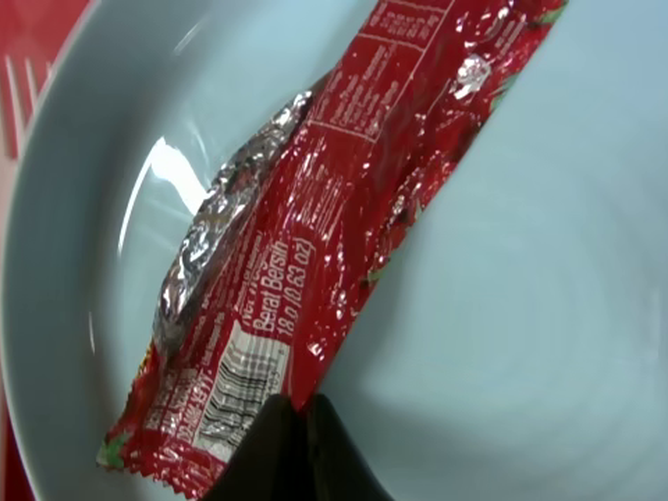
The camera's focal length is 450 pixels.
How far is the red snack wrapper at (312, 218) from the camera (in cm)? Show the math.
Physical size ≈ 3.0 cm
Endpoints: (264, 186), (383, 266)
Size in pixels = √((383 − 264)² + (266 − 186)²) = 143 px
Distance = focal length × physical size ÷ size in pixels = 450 × 3.0 ÷ 143 = 9.4 cm
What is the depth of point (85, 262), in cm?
10.6
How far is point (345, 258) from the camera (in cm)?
9.1
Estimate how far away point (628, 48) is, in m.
0.084
